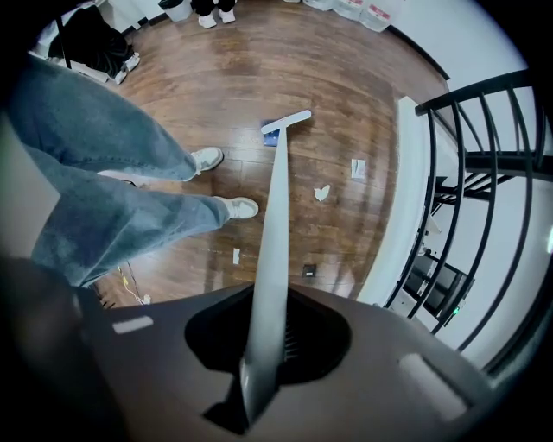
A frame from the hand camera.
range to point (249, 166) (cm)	60.8
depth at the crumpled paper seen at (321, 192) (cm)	64.7
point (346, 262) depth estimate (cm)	75.2
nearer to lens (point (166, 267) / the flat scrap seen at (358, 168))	flat scrap seen at (358, 168)
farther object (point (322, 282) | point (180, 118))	point (322, 282)
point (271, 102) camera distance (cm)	53.6
